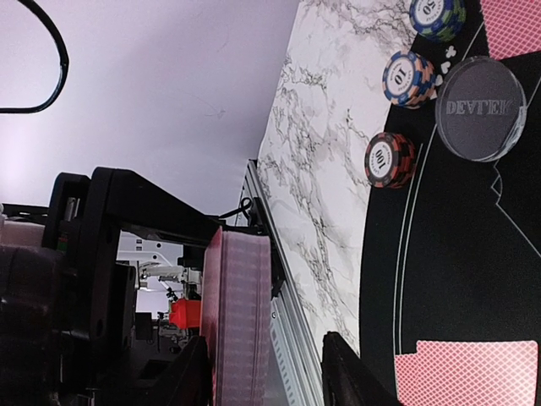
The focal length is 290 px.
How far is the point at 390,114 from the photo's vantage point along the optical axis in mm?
209

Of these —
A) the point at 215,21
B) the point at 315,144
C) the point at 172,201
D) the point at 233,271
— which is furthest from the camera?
the point at 215,21

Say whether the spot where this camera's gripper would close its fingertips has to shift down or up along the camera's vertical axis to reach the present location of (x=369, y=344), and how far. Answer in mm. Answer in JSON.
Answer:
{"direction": "down", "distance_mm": 67}

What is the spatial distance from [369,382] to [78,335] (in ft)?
0.33

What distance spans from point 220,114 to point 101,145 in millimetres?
271

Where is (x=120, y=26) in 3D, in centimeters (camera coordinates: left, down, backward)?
(25.5, -30.9, -41.2)

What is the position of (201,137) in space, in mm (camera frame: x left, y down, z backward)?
(131, -133, -599)

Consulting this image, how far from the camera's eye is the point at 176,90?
52.0 centimetres

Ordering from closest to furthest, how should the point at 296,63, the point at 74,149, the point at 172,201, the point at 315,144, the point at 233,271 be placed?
the point at 233,271
the point at 172,201
the point at 315,144
the point at 296,63
the point at 74,149

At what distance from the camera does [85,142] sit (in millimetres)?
545

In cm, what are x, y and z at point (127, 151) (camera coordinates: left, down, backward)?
(29.7, -10.6, -58.3)

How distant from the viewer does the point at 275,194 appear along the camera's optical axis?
46.8 centimetres

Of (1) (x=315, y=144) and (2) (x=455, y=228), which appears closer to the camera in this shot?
(2) (x=455, y=228)

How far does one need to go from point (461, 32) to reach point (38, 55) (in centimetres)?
64.5

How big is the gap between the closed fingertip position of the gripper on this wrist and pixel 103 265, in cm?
7.1

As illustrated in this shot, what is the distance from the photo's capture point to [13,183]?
1.843ft

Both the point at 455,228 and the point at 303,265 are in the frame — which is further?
the point at 303,265

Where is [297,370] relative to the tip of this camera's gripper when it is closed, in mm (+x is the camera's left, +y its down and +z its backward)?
(-44, 169, -242)

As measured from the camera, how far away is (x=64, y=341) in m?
0.09

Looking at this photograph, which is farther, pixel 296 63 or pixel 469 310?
pixel 296 63

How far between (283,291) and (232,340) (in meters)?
0.34

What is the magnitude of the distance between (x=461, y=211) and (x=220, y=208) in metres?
0.64

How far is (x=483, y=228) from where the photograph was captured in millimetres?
128

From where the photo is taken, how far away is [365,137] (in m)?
0.24

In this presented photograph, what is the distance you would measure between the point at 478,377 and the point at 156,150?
24.99 inches

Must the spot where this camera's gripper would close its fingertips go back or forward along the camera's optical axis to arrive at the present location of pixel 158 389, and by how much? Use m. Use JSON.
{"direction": "back", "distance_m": 0.034}

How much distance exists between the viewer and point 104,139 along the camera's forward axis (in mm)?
551
